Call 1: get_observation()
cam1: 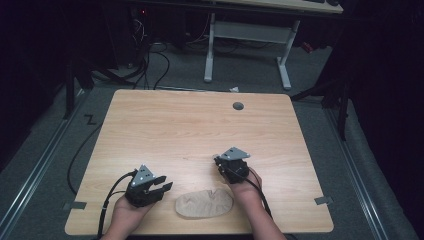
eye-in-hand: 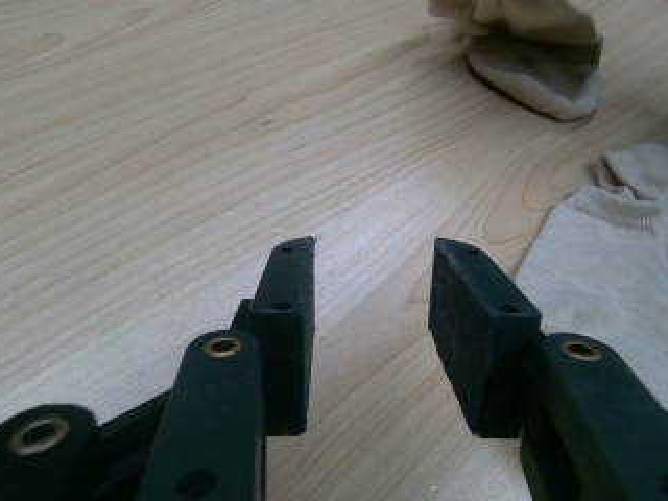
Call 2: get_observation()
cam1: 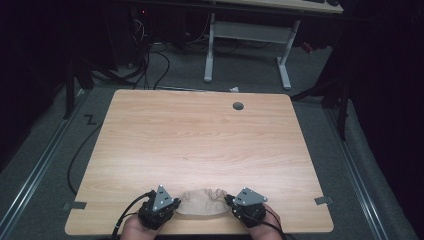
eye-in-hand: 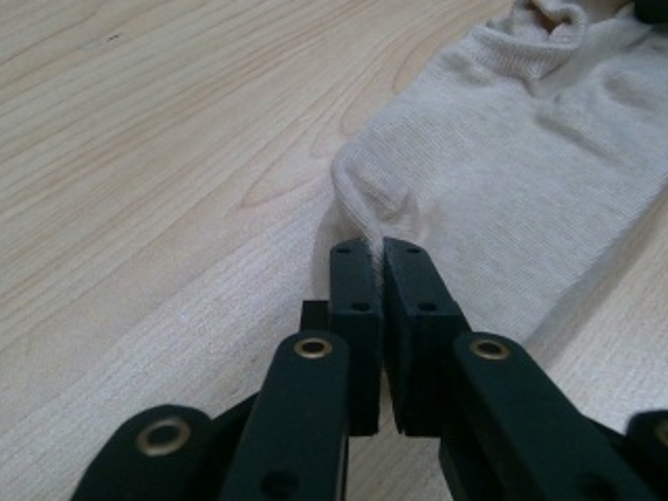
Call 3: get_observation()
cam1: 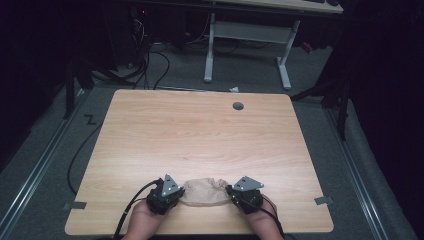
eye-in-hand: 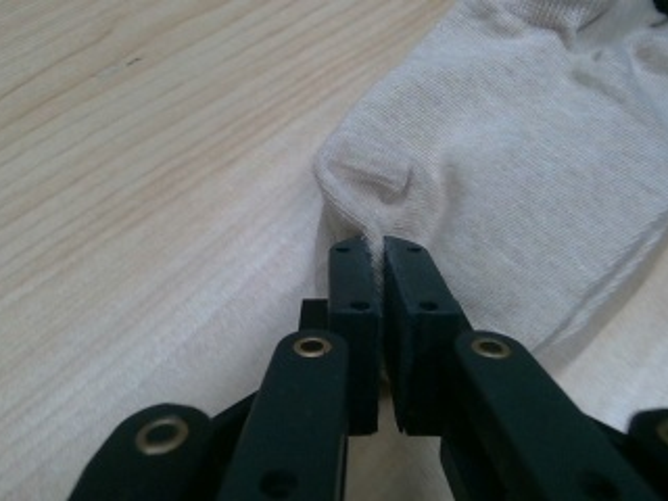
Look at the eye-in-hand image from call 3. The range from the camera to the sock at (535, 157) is 122 millimetres.
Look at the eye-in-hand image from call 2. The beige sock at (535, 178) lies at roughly 142 millimetres from the camera.
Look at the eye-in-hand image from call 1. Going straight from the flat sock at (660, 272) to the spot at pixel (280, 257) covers 165 millimetres.
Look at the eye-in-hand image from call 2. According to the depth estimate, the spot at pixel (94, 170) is 160 millimetres from the camera.
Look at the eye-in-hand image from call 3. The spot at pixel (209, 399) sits 108 millimetres from the camera.
